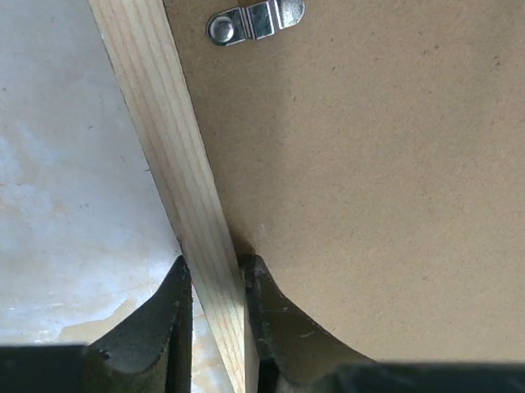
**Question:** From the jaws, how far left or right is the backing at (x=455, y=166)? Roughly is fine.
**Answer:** Right by 8 cm.

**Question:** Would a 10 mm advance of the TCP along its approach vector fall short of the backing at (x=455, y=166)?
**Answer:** Yep.

